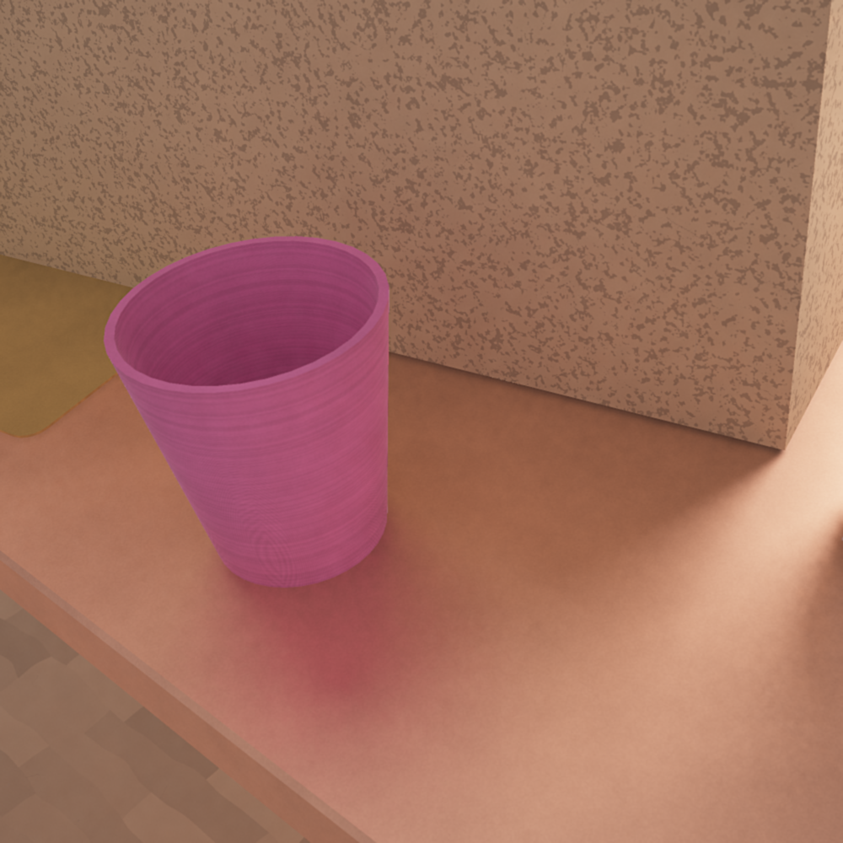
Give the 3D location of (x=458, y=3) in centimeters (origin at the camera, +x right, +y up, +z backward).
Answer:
(1.1, 12.9, -34.6)

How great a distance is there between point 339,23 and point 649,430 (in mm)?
176

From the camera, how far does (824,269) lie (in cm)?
36.4

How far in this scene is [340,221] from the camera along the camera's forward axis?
42.8cm

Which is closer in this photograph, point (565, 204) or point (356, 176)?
point (565, 204)

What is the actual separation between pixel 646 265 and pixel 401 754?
17.4cm

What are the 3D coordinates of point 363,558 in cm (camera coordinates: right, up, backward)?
(-1.9, -4.5, -36.5)

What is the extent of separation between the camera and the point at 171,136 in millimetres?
450

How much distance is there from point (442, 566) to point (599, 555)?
5.0 cm

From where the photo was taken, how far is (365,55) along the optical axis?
0.376 m

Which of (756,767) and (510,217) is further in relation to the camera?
(510,217)

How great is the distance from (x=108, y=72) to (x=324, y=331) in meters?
0.164

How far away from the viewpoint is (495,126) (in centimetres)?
36.5

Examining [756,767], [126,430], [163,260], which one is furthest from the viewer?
[163,260]

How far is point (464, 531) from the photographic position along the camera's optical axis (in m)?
0.369

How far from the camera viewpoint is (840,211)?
1.194 feet

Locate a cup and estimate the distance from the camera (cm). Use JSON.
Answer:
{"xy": [281, 436], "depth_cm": 31.0}

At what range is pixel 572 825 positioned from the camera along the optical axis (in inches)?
11.05
